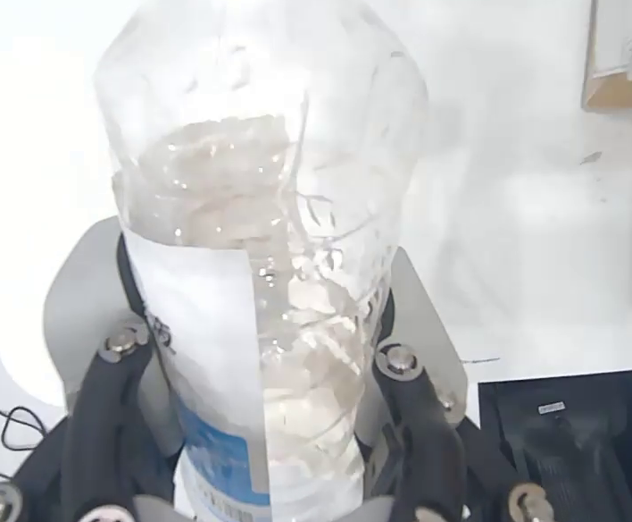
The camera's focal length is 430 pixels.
Point column 6, row 494 vs point column 553, row 52: is the first one nearer the camera?

Yes.

Hey, which is nearer the camera, point column 504, row 349 or point column 408, row 300? Reply in plain English.

Looks like point column 408, row 300.

What depth does the camera see point column 61, row 124 at? Reply in plain English.

Roughly 0.261 m from the viewpoint.

